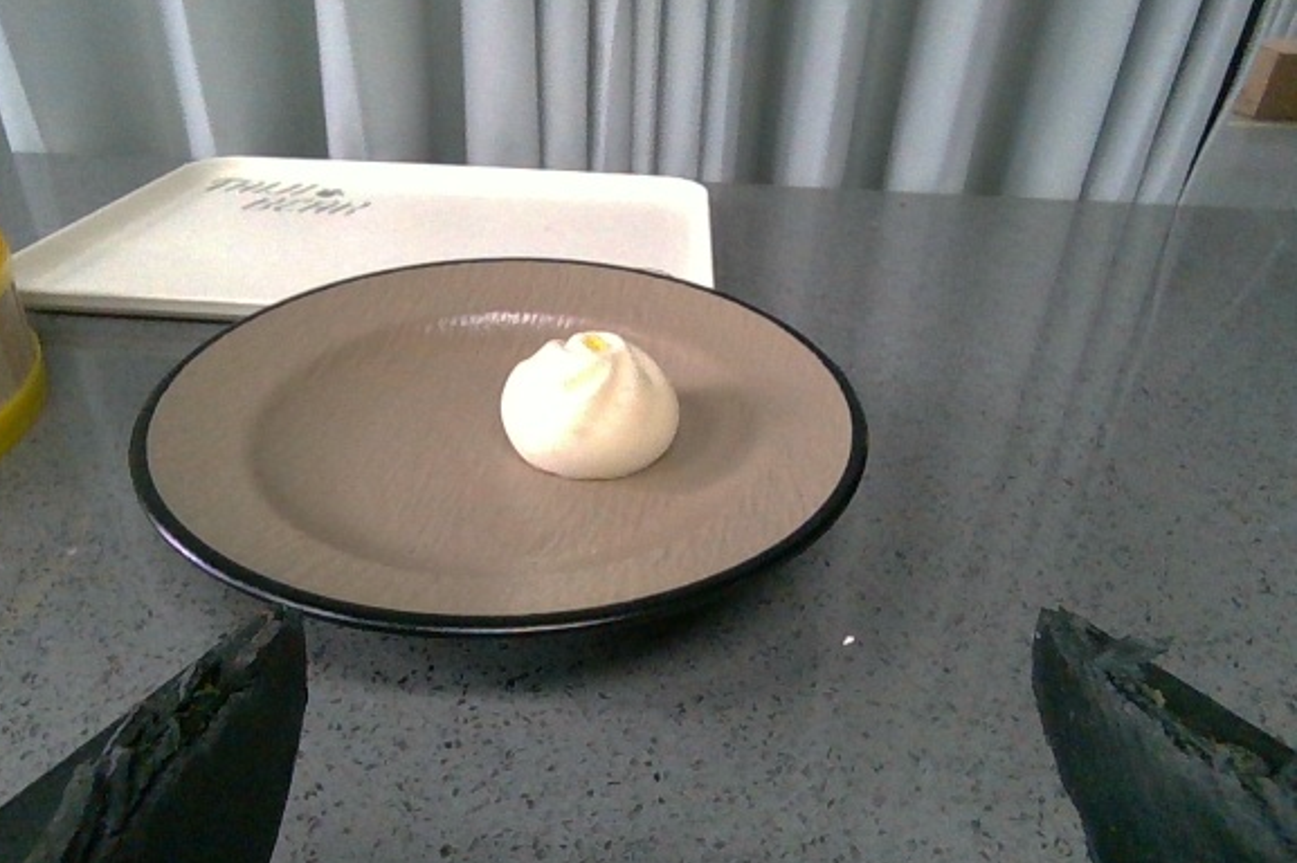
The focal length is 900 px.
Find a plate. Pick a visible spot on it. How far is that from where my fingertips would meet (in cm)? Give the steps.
Where the fingertips would meet: at (649, 634), depth ≈ 10.0 cm
Plate: at (324, 457), depth ≈ 29.3 cm
Ahead = object depth - fingertip depth = 29.3 - 10.0 = 19.3 cm
Right of the fingertips ≈ -9.1 cm
Down from the fingertips ≈ -1.5 cm
Total distance = √(ahead² + right² + down²) = √(19.3² + (-9.1)² + (-1.5)²) = 21.4 cm
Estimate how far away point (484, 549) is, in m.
0.25
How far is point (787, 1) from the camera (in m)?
0.65
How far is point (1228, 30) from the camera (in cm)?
59.4
